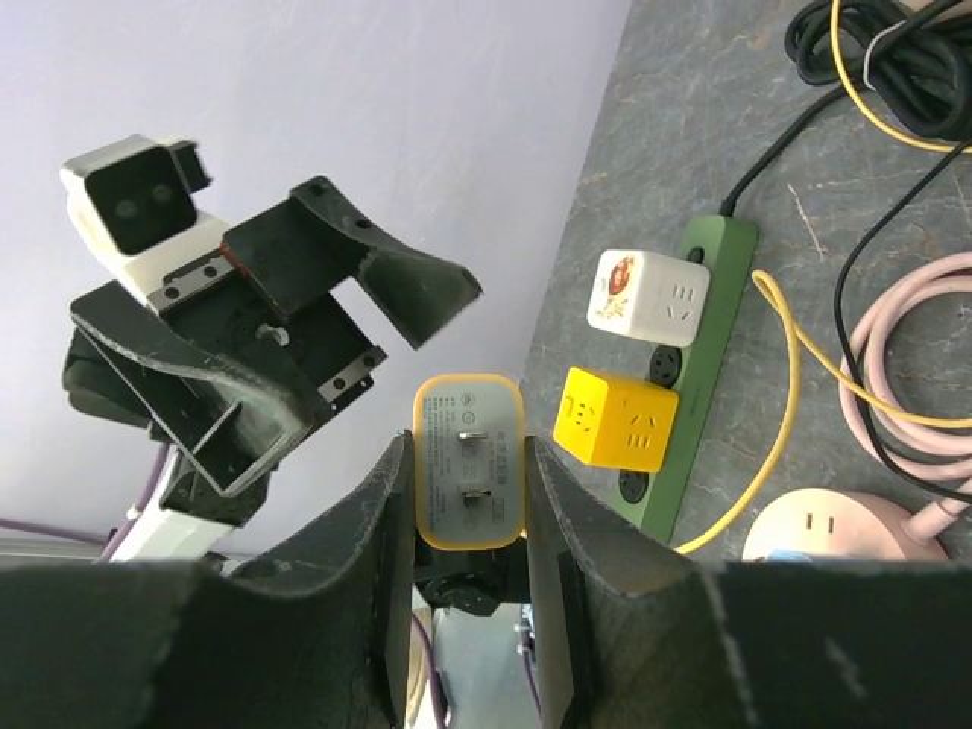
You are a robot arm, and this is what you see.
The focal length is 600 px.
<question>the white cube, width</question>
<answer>7.5 centimetres</answer>
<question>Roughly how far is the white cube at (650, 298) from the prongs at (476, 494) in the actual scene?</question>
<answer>28.3 centimetres</answer>
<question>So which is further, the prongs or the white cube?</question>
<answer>The white cube</answer>
